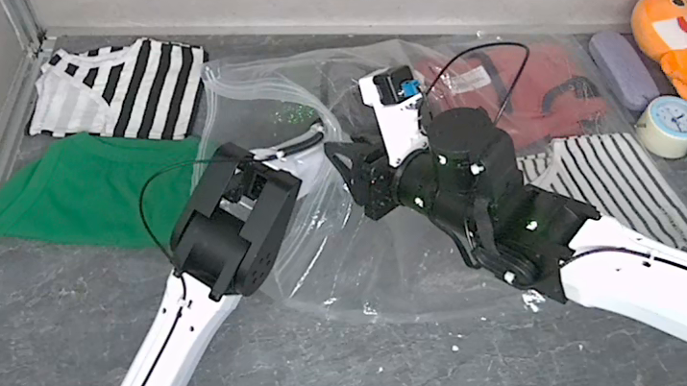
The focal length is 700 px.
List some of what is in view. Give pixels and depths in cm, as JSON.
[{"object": "black white striped tank top", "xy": [145, 86], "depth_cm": 114.3}]
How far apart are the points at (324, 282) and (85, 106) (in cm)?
56.0
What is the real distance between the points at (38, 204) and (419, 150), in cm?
59.3
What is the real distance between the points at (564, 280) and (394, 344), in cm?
37.1
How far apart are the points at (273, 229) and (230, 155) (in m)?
0.10
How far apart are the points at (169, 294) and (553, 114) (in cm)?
66.1
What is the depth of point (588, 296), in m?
0.56
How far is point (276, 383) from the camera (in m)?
0.85
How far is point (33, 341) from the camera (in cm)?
88.5
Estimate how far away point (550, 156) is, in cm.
105.2
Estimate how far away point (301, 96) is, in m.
0.79
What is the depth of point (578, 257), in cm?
55.2
